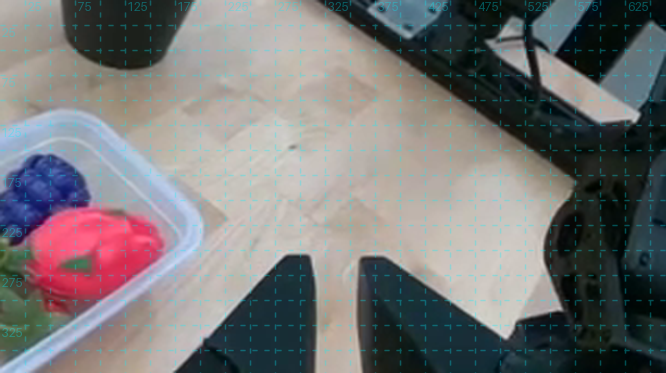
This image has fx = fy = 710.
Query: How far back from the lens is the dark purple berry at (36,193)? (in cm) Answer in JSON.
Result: {"result_cm": 36.5}
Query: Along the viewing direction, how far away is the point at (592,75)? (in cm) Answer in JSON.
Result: {"result_cm": 102.8}
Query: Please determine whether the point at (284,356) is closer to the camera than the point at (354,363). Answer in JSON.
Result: {"result": true}
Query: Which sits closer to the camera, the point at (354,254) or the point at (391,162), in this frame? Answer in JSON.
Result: {"result": "point at (354,254)"}
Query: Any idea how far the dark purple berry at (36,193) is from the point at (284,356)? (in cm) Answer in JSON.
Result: {"result_cm": 33.0}
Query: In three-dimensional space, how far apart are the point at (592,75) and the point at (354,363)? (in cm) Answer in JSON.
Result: {"result_cm": 74.7}
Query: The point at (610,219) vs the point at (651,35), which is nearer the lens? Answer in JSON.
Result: {"result": "point at (610,219)"}
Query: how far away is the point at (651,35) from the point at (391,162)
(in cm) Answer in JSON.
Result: {"result_cm": 58.0}
